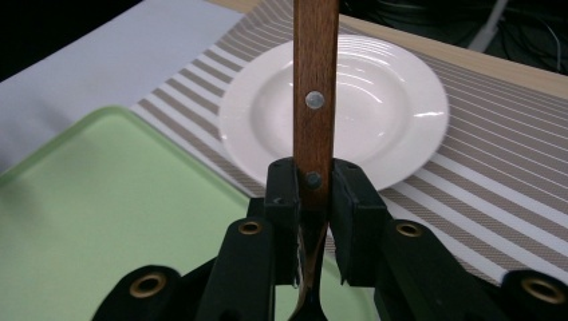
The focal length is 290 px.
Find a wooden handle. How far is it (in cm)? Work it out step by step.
Position in the image: (320, 50)
Endpoints: (294, 103), (334, 103)
Size in pixels = 334 - 294 = 40 px
Actual size ≈ 1.2 cm
Distance = focal length · actual size / size in pixels = 290 · 1.2 / 40 = 8.7 cm
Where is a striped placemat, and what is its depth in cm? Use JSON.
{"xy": [485, 194], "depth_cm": 23.8}
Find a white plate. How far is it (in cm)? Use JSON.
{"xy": [391, 111], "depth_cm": 28.2}
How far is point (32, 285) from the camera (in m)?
0.246
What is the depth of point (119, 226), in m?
0.266
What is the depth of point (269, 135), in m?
0.291
